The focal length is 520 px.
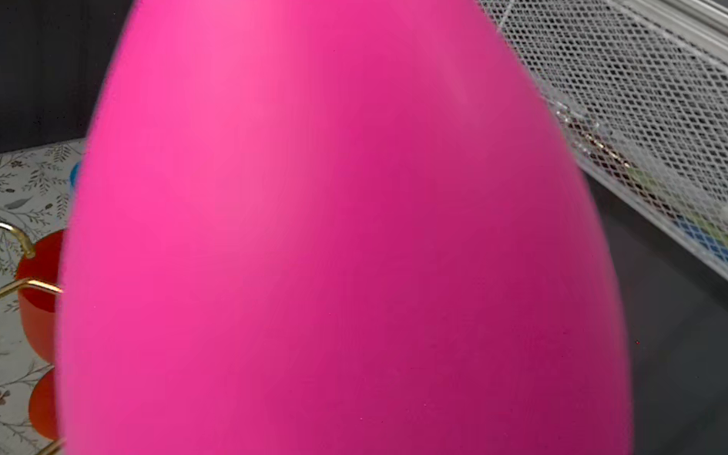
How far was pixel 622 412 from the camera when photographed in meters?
0.068

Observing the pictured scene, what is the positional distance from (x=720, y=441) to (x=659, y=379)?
0.063 metres

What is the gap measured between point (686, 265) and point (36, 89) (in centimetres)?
80.3

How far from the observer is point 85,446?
6.2 centimetres

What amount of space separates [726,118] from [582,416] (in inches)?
13.57

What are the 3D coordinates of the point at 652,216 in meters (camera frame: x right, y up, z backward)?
(0.197, 0.009, -0.359)

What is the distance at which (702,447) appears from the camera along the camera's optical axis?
52.5 centimetres

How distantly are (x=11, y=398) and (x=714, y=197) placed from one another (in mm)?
599

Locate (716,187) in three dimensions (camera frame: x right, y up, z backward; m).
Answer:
(0.246, 0.028, -0.363)

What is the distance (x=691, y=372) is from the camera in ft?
1.670

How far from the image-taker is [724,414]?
499mm

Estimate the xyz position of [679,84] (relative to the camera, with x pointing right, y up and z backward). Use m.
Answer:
(0.209, 0.090, -0.334)

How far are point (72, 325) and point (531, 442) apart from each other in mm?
53

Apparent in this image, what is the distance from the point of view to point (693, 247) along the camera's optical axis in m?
0.348

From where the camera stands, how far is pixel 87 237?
0.196 feet

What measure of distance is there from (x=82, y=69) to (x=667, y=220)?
743 mm

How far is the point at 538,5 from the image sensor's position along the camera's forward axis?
37.0 centimetres

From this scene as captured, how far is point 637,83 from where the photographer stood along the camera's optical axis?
1.173 ft
